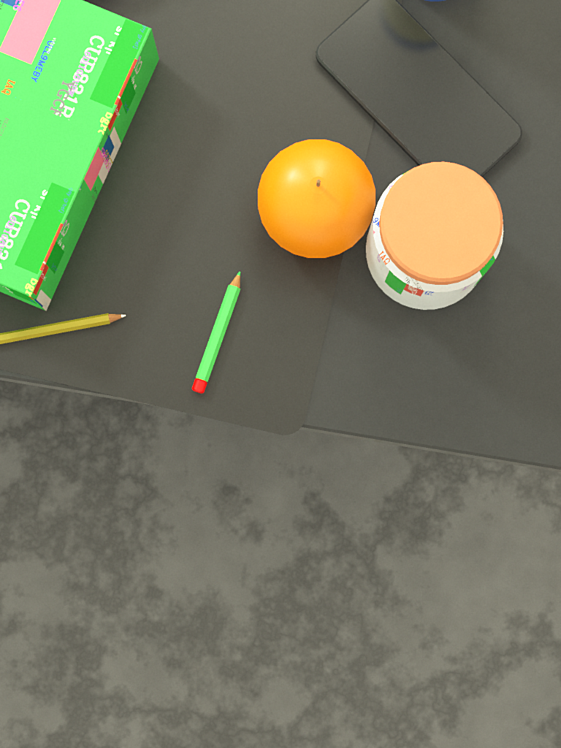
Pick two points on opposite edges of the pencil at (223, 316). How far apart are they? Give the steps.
Physical size ≈ 9.1 cm
Opposite edges: (197, 392), (239, 272)
Apparent size = √((239 - 197)² + (392 - 272)²) = 127 px
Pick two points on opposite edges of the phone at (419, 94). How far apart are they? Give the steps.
Physical size ≈ 15.1 cm
Opposite edges: (345, 20), (491, 167)
Apparent size = √((491 - 345)² + (167 - 20)²) = 207 px
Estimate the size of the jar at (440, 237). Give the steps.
Physical size ≈ 8.4 cm
Opposite edges: (374, 215), (496, 256)
Apparent size = √((496 - 374)² + (256 - 215)²) = 129 px
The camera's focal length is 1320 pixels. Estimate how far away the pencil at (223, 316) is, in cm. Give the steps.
Depth = focal length × physical size / apparent size = 1320 × 9.1 / 127 = 94.6 cm
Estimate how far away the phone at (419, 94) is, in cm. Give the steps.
Depth = focal length × physical size / apparent size = 1320 × 15.1 / 207 = 96.3 cm
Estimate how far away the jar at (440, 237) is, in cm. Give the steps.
Depth = focal length × physical size / apparent size = 1320 × 8.4 / 129 = 86.0 cm
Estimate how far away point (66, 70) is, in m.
0.896
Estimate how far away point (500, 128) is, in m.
0.946
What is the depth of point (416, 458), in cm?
158.0
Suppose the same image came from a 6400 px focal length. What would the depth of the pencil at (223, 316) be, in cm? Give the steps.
Depth = focal length × physical size / apparent size = 6400 × 9.1 / 127 = 458.6 cm
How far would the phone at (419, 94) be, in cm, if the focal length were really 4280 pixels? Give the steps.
Depth = focal length × physical size / apparent size = 4280 × 15.1 / 207 = 312.2 cm
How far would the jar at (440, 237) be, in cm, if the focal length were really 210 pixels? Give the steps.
Depth = focal length × physical size / apparent size = 210 × 8.4 / 129 = 13.7 cm
